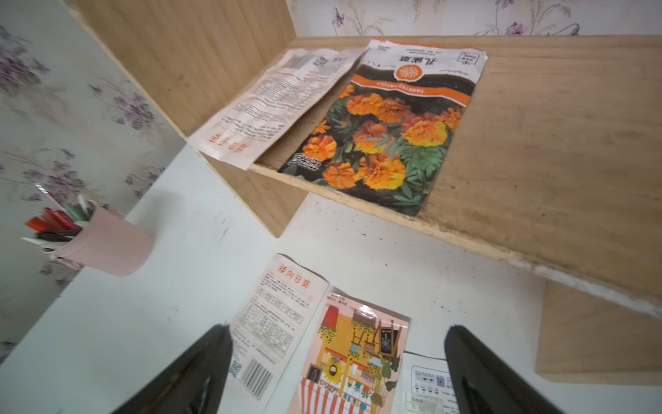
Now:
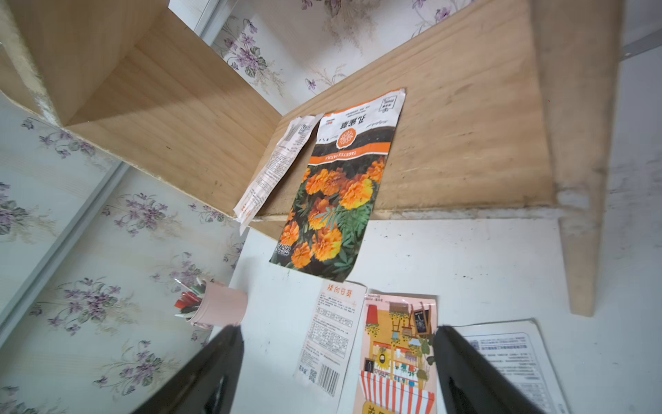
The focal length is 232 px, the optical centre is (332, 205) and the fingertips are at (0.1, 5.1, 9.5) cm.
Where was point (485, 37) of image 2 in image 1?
[654, 84]
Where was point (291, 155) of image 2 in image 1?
[310, 84]
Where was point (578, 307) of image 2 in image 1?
[546, 371]
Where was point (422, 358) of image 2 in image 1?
[381, 381]
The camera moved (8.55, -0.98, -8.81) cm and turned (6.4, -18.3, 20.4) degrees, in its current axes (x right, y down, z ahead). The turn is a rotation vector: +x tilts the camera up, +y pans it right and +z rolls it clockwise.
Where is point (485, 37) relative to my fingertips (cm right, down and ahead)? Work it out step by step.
Match in image 1: (654, 84)
Lens distortion: small
With the camera's turn undone = (654, 84) rotated by (-6.4, 18.3, -20.4) degrees = (843, -139)
Disparity in x = 843 - 485 = 358 px
Pixels from centre = 843 - 332 = 511 px
Depth = (focal length · move right - pixels from centre · move ahead) / disparity = (232 · 8.55 - 511 · (-8.81)) / 358 = (1983.6 - (-4501.91)) / 358 = 6485.51 / 358 = 18.1 cm
Right of the camera ≈ 11.9 cm
Down from the camera ≈ -12.3 cm
From the fingertips = (right, down, depth) - fingertips = (11.9, -12.3, 18.1) - (0.1, 5.1, 9.5) = (11.8, -17.4, 8.6) cm
Between the fingers? no
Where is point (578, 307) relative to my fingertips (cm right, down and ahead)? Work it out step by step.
Match in image 1: (546, 371)
Lens distortion: small
With the camera's turn undone = (546, 371) rotated by (-6.4, 18.3, -20.4) degrees = (900, 365)
Disparity in x = 900 - 578 = 322 px
Pixels from centre = 900 - 332 = 568 px
Depth = (focal length · move right - pixels from centre · move ahead) / disparity = (232 · 8.55 - 568 · (-8.81)) / 322 = (1983.6 - (-5004.08)) / 322 = 6987.68 / 322 = 21.7 cm
Right of the camera ≈ 23.0 cm
Down from the camera ≈ 8.9 cm
From the fingertips = (right, down, depth) - fingertips = (23.0, 8.9, 21.7) - (0.1, 5.1, 9.5) = (22.9, 3.8, 12.2) cm
Between the fingers? no
